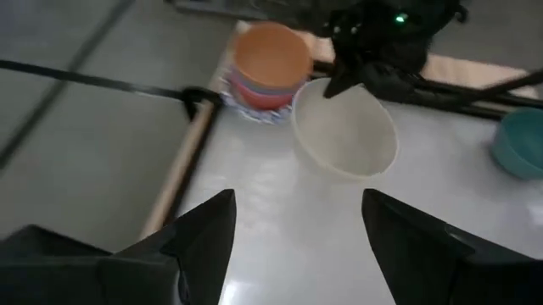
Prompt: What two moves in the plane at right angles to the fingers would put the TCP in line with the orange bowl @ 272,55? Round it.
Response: Left 1 centimetre, then up 6 centimetres

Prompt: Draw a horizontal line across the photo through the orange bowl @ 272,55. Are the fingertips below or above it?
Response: Below

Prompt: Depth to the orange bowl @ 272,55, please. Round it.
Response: Roughly 51 centimetres

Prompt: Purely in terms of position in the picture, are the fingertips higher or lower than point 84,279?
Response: Higher

